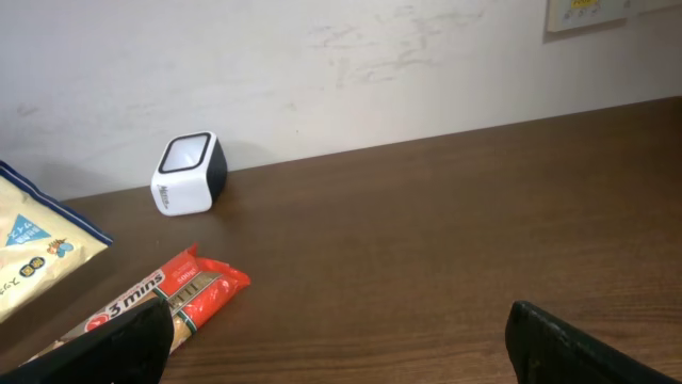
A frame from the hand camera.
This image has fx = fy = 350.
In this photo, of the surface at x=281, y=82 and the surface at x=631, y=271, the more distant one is the surface at x=281, y=82.
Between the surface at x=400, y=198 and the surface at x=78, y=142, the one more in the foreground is the surface at x=400, y=198.
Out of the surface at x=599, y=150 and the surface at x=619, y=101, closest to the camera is the surface at x=599, y=150.
